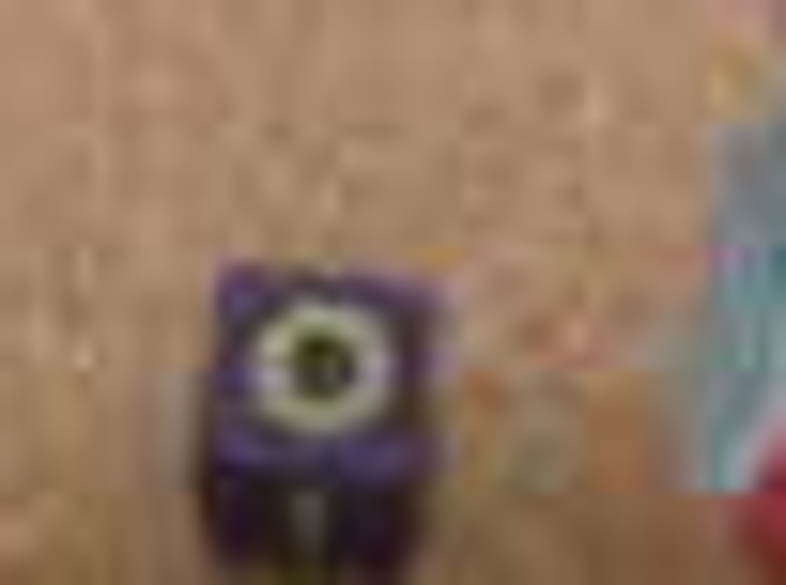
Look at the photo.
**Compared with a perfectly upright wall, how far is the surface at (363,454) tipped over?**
89°

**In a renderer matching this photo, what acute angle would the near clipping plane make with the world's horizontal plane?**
33°

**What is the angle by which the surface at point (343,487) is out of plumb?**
4°

